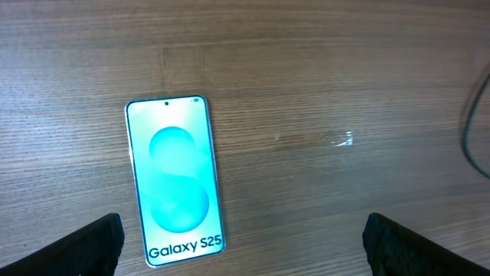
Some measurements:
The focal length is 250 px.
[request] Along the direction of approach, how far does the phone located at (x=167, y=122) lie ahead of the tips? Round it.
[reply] 0.13 metres along the approach axis.
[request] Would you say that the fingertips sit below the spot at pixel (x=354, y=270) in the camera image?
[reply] No.
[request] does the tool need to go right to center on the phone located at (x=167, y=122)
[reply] no
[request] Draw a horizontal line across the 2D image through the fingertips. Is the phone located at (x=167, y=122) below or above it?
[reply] The phone located at (x=167, y=122) appears above the fingertips in the 2D image.
